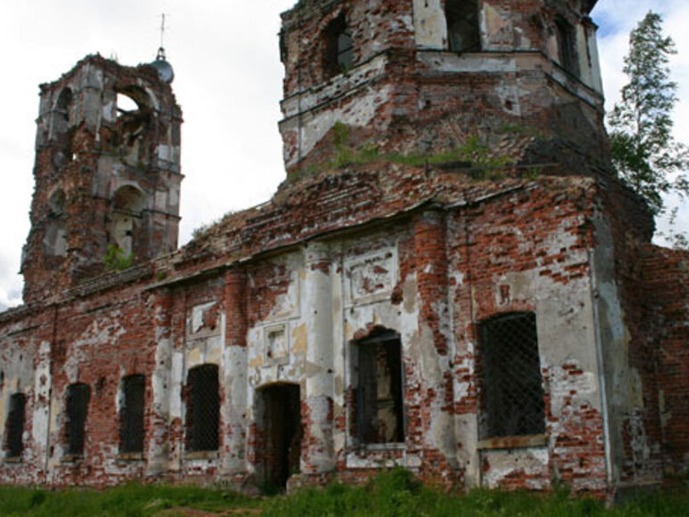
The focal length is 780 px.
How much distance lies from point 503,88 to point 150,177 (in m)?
12.9

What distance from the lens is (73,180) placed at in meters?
21.8

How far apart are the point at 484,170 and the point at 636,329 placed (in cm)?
316

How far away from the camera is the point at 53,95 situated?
942 inches

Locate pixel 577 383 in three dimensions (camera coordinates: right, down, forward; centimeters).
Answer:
(276, 147, 923)

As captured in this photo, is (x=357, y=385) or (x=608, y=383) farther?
(x=357, y=385)

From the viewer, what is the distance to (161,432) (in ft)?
48.1

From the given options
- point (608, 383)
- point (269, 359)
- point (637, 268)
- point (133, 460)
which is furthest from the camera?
point (133, 460)

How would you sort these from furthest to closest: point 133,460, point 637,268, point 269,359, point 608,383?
point 133,460, point 269,359, point 637,268, point 608,383

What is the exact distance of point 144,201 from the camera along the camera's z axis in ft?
76.4

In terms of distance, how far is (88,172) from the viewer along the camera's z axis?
71.3ft

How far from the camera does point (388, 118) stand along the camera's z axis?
13.7 metres

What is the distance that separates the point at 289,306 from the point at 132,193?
12.2 m

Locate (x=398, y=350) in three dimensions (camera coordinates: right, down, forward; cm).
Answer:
(96, 165, 1394)

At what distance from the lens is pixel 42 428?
1817cm

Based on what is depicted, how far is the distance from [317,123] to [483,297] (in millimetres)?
6236

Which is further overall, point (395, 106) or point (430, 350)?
point (395, 106)

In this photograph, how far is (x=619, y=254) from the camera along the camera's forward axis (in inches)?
401

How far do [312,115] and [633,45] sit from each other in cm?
1017

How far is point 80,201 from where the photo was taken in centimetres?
2132

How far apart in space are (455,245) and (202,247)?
5948 millimetres

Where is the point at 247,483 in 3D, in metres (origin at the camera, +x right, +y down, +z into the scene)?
(-1.56, 3.63, 12.68)

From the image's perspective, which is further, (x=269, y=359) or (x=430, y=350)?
(x=269, y=359)
